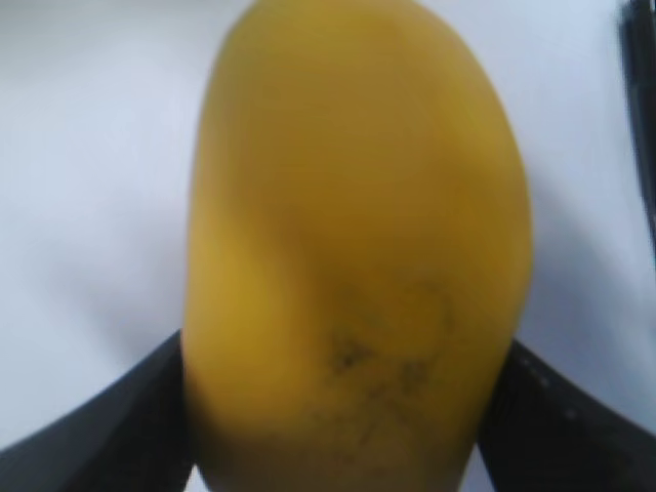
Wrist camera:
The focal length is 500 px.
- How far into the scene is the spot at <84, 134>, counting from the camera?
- ~0.13 metres
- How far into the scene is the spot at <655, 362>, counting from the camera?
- ~0.13 metres
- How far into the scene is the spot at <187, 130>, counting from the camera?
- ~0.13 metres
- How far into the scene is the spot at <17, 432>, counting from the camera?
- ~0.15 metres
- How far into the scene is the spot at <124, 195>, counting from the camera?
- ~0.13 metres
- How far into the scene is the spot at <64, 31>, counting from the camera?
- ~0.12 metres
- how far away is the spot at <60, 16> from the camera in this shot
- ~0.12 metres
